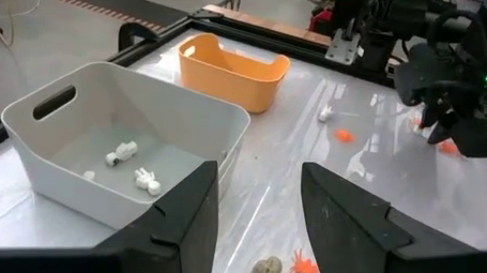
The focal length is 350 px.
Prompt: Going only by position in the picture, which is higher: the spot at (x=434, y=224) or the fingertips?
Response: the fingertips

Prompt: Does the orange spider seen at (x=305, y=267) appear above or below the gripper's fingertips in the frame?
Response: below

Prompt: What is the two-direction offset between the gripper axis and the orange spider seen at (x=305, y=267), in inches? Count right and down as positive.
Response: (+2.2, +6.7)

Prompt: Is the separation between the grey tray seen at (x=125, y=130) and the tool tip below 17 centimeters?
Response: no

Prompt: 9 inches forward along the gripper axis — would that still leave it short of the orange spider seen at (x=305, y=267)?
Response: no

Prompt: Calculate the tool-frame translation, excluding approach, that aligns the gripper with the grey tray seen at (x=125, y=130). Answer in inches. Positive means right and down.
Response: (-5.3, +3.9)

